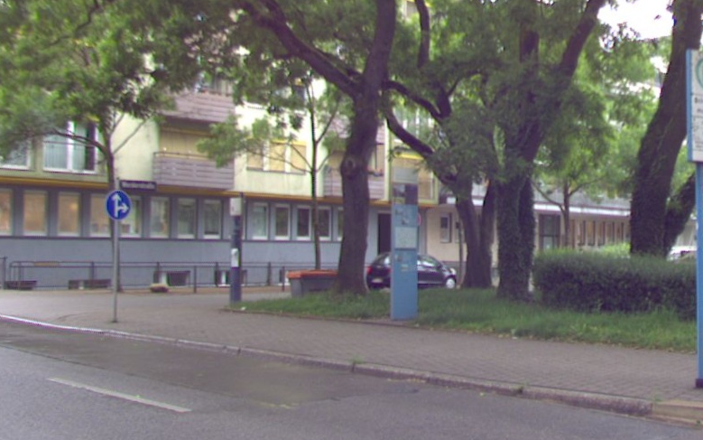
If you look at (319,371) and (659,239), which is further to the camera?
(659,239)

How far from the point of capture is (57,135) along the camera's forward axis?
30090 mm

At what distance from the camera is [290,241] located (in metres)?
45.4

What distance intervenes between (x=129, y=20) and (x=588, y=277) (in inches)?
581

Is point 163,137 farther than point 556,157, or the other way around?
point 163,137

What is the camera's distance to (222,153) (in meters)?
34.9

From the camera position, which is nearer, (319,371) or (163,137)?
(319,371)

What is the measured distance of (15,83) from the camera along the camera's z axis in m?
25.4

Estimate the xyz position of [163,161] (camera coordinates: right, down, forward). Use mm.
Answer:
(-7562, -2343, 38948)

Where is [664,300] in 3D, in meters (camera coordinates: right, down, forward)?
(5.41, 1.36, 14.95)

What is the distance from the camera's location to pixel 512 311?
1642 centimetres

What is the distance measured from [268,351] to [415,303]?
4182mm

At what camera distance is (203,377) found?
1139 centimetres

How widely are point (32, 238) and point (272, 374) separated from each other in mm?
28050

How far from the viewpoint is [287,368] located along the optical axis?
12.6m

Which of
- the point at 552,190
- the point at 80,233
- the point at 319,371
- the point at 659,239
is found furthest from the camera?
the point at 552,190

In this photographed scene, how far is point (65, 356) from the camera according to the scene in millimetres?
13876

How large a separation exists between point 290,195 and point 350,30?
21392mm

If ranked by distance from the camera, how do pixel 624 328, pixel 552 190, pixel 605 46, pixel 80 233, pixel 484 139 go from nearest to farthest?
pixel 624 328
pixel 484 139
pixel 605 46
pixel 80 233
pixel 552 190

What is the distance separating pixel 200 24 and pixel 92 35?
3.81 m

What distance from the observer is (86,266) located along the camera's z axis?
3857 centimetres

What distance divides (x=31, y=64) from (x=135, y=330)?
8.81 m

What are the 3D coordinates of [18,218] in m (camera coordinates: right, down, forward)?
(-12.43, -0.07, 36.89)
